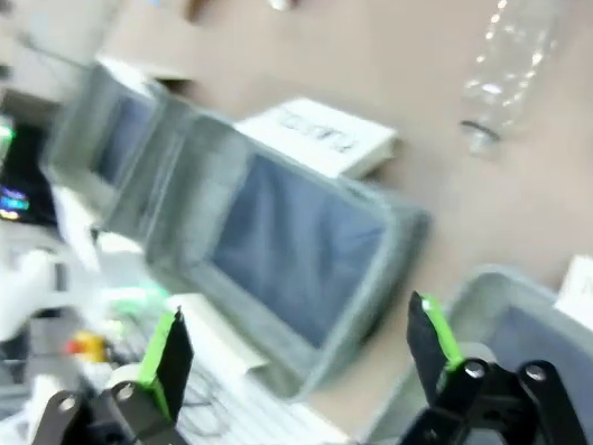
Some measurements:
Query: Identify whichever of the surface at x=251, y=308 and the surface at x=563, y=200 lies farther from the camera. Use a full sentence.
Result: Between the surface at x=563, y=200 and the surface at x=251, y=308, the one that lies farther from the camera is the surface at x=251, y=308.
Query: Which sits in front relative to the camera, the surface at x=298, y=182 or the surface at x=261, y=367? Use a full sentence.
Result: Comparing the surface at x=298, y=182 and the surface at x=261, y=367, the smaller distance from the camera belongs to the surface at x=261, y=367.
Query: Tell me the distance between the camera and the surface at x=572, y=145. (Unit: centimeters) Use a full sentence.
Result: In camera coordinates, the surface at x=572, y=145 has a depth of 32.9 centimetres.
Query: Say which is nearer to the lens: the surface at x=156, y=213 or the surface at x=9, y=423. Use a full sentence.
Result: Comparing the surface at x=156, y=213 and the surface at x=9, y=423, the smaller distance from the camera belongs to the surface at x=156, y=213.
